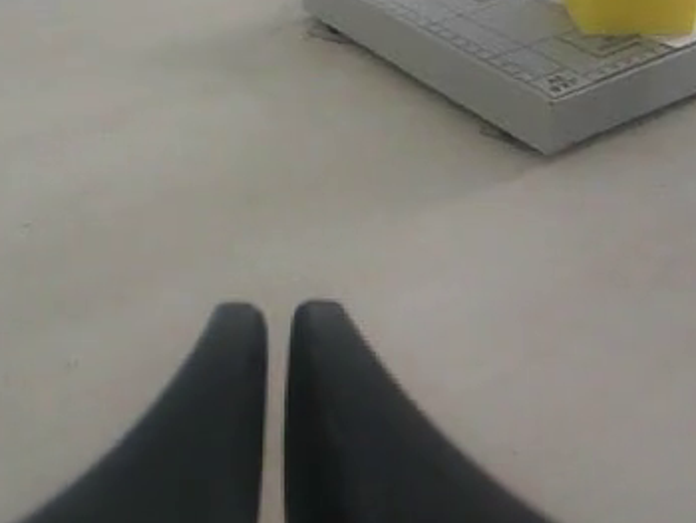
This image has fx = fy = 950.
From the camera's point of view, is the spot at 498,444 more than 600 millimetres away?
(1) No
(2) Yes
1
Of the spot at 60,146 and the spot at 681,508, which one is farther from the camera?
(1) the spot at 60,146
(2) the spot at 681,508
1
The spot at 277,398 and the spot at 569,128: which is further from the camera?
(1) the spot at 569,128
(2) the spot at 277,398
1
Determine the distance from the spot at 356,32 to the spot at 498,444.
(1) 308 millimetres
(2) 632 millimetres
1
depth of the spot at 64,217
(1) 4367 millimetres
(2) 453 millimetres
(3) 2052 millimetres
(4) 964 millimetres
2
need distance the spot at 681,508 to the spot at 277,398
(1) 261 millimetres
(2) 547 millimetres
1
